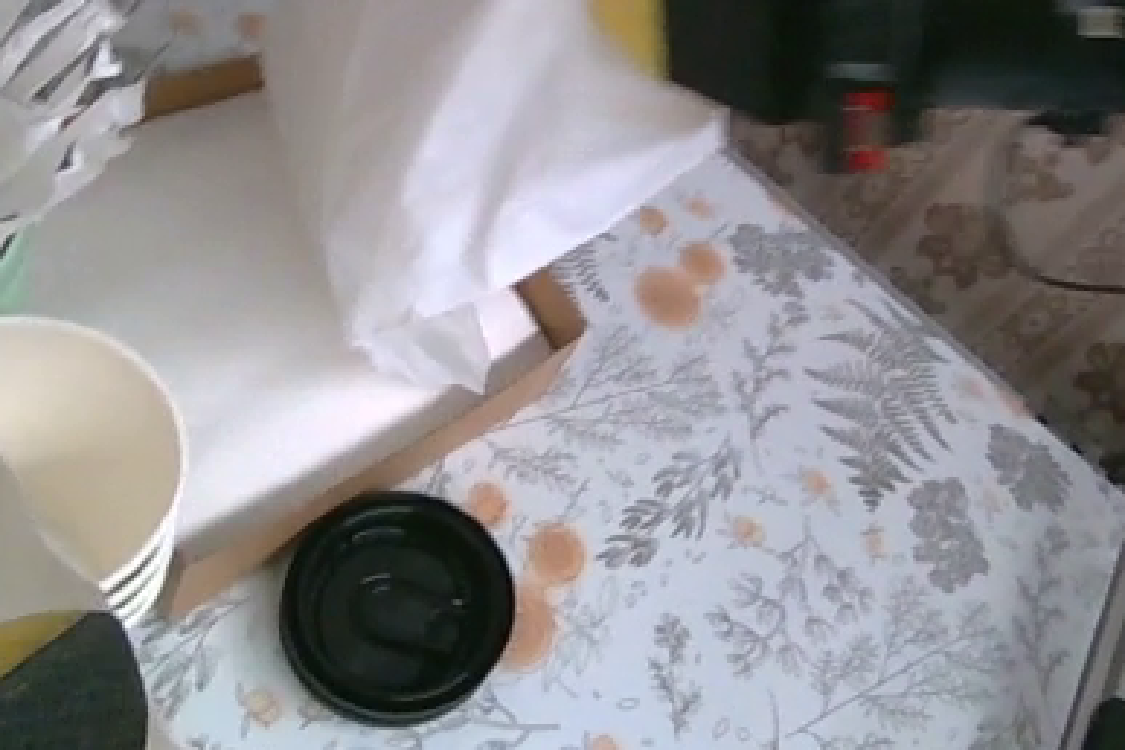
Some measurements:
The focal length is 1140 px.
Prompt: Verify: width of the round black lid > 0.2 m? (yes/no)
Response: no

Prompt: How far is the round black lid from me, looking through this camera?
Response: approx. 0.458 m

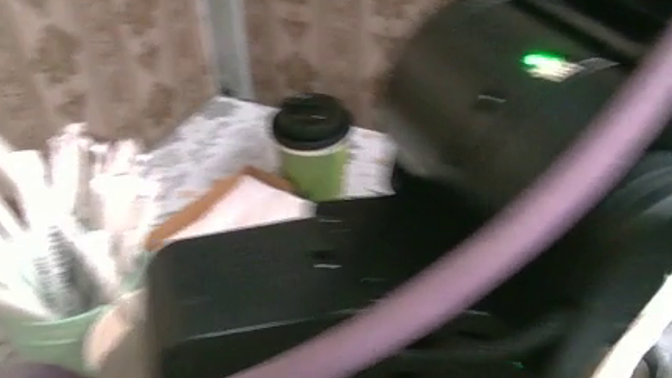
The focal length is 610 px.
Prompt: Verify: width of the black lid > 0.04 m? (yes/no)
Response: yes

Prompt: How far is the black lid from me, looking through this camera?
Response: approx. 0.613 m

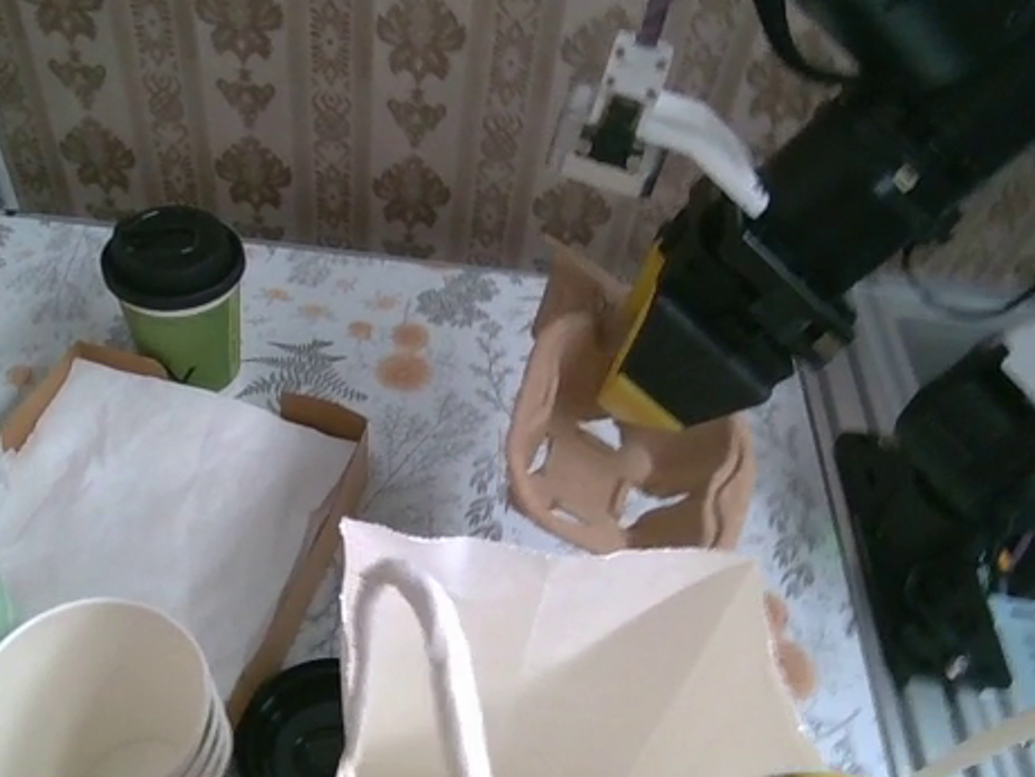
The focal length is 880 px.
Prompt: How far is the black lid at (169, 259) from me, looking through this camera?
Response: approx. 0.533 m

